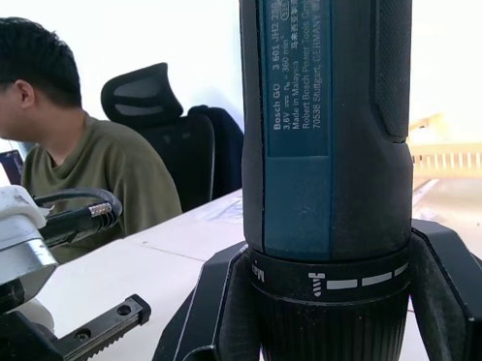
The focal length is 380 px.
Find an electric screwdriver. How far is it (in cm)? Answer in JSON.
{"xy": [327, 165], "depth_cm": 7.0}
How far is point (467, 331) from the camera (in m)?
0.061
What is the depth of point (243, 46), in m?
0.071
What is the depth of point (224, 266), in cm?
7.9
